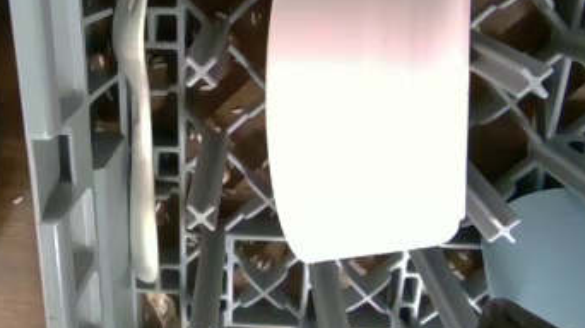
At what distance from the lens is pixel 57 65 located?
0.178 meters

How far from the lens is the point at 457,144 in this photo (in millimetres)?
155

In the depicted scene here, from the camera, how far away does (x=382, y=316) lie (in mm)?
314

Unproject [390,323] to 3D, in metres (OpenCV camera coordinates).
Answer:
(0.051, 0.085, 0.313)

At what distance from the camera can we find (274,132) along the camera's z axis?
5.83 inches

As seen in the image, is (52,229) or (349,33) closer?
(349,33)

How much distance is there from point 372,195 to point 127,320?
0.610 feet

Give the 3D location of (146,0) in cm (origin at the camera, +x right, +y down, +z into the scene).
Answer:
(-6.1, -6.8, 22.3)

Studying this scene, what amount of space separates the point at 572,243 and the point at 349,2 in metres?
0.154

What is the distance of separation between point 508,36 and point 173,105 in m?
0.160

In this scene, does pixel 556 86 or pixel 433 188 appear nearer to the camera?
pixel 433 188

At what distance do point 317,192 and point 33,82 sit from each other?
97mm

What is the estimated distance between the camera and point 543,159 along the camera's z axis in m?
0.274

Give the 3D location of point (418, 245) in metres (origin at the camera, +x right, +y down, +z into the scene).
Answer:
(0.038, 0.025, 0.181)

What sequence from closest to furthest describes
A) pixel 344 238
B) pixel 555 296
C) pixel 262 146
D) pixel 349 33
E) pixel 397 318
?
1. pixel 349 33
2. pixel 344 238
3. pixel 555 296
4. pixel 262 146
5. pixel 397 318

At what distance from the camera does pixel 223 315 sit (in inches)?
11.93

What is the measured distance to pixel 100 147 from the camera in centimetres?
23.8

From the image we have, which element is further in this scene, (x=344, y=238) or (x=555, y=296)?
(x=555, y=296)

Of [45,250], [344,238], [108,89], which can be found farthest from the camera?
[108,89]

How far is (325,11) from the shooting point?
144mm

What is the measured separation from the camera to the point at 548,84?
271 millimetres

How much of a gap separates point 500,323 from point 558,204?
0.598 feet
